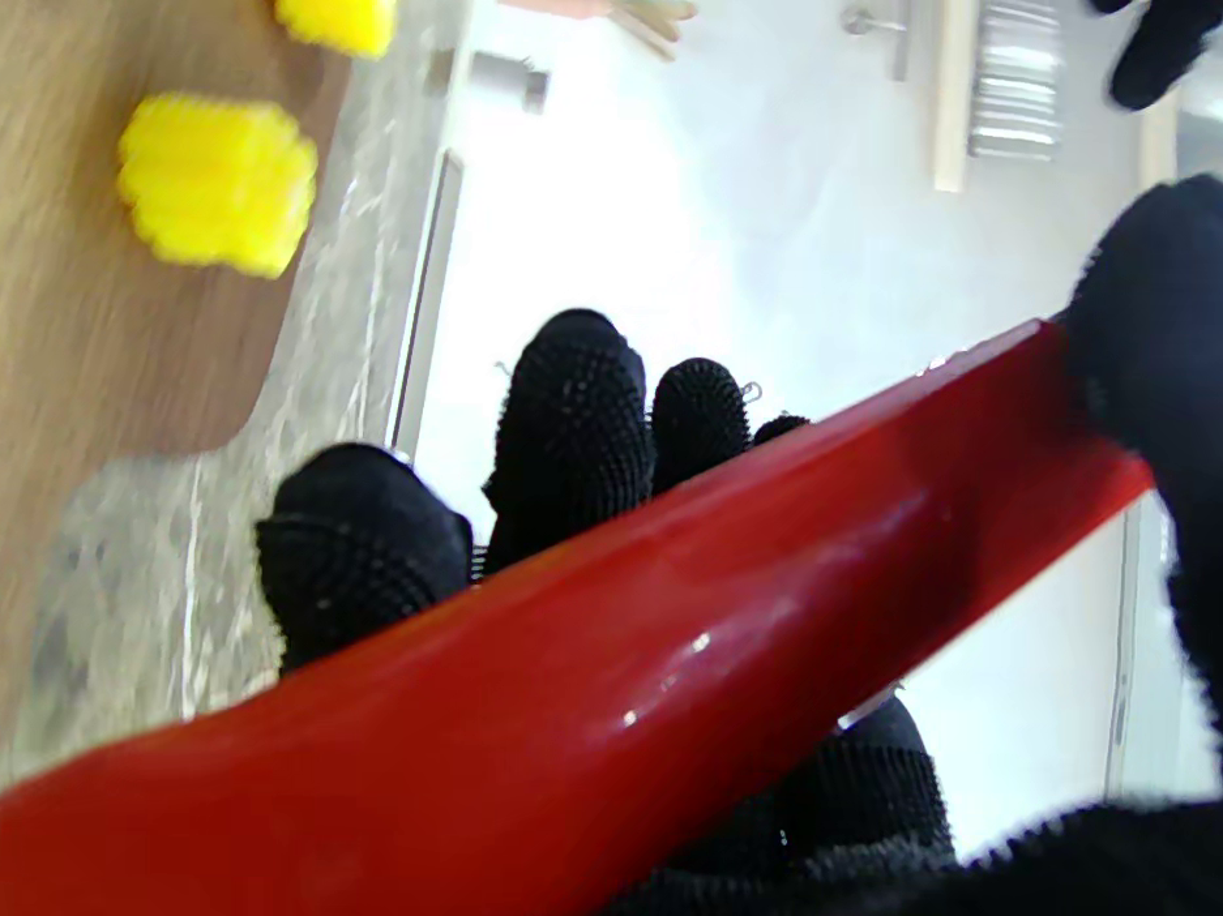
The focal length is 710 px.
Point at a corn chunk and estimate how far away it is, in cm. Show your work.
Location: (217, 183)
Edges: (201, 266), (226, 102)
Apparent size = √((226 - 201)² + (266 - 102)²) = 166 px
Real size ≈ 4.7 cm
Depth = focal length × real size / apparent size = 710 × 4.7 / 166 = 20.1 cm
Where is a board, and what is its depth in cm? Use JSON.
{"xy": [15, 326], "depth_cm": 16.2}
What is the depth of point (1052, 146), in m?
0.725
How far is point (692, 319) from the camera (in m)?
0.655
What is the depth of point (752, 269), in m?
0.667
